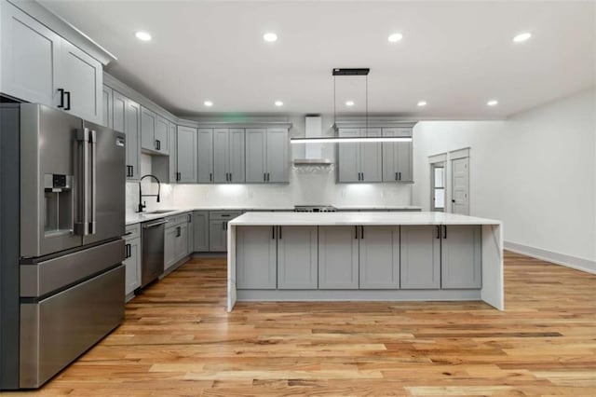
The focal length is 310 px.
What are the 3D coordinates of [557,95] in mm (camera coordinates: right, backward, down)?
(4103, -4910, -1628)

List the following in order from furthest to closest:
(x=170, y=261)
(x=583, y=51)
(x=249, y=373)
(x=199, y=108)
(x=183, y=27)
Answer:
(x=199, y=108) → (x=170, y=261) → (x=583, y=51) → (x=183, y=27) → (x=249, y=373)

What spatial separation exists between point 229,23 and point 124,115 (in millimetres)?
2013

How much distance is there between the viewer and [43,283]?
193 cm

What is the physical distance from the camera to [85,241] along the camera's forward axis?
89.9 inches

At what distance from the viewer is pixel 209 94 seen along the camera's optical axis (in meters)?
4.80

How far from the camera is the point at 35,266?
190 centimetres

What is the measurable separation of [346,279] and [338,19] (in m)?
2.58

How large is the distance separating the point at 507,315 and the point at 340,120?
14.1 feet

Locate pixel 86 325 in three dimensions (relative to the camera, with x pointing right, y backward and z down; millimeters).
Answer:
(-1580, -2314, 948)

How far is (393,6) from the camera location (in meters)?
2.52

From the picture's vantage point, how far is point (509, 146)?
6.18 meters

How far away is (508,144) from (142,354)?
7.00m

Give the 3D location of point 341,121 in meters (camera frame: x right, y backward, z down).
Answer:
(0.85, -6.06, -1.50)

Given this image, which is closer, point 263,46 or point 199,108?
point 263,46

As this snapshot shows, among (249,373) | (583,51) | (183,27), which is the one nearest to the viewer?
(249,373)

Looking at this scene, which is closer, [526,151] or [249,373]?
[249,373]

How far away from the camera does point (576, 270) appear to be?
183 inches

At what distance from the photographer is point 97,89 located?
305 centimetres

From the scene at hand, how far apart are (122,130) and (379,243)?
3407 millimetres

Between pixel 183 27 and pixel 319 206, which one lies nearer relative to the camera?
pixel 183 27

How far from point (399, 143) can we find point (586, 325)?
156 inches

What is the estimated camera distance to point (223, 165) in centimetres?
598
